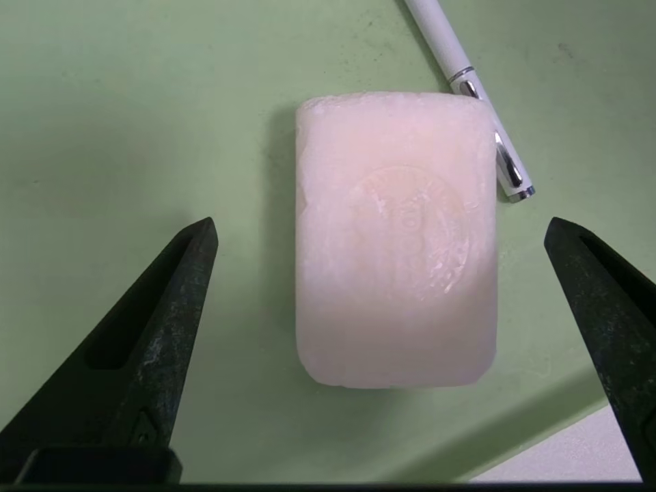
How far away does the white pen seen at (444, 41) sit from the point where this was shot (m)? 0.15 metres
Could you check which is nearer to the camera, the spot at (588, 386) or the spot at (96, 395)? The spot at (96, 395)
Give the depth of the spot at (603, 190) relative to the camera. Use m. 0.16 metres
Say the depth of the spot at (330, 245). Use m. 0.13 metres
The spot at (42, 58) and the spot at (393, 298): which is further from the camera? The spot at (42, 58)
